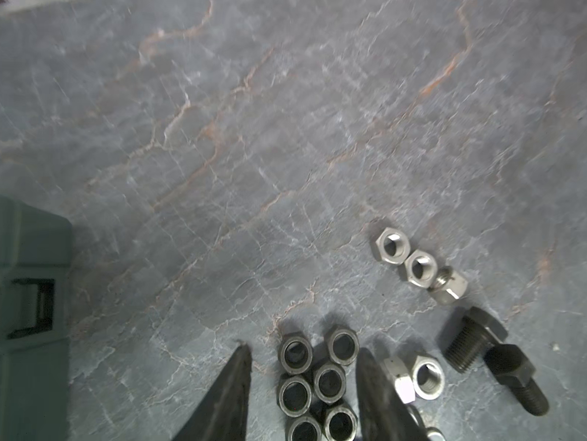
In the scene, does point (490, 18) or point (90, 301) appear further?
point (490, 18)

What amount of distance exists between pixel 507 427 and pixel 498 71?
276 millimetres

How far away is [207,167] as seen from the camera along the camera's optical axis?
183mm

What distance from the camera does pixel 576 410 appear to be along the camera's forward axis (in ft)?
0.569

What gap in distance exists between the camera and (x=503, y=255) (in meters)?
0.190

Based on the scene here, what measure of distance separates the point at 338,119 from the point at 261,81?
0.229 feet

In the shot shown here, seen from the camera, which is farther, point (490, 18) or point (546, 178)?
point (490, 18)

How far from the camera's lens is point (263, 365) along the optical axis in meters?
0.160

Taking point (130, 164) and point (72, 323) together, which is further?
point (130, 164)

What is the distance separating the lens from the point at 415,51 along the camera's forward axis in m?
0.218

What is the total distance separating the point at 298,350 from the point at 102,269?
0.137 metres

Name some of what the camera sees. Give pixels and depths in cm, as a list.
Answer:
- grey box (19,228): 12.4 cm

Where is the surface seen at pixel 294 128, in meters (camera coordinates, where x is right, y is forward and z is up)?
(0.001, 0.195, 0.069)

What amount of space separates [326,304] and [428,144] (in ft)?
0.486

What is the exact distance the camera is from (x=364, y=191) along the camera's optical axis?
0.189 meters

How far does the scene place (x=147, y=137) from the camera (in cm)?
18.4

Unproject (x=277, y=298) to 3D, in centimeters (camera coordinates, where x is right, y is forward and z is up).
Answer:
(-1.0, 16.9, -5.0)

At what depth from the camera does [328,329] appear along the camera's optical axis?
0.168 m
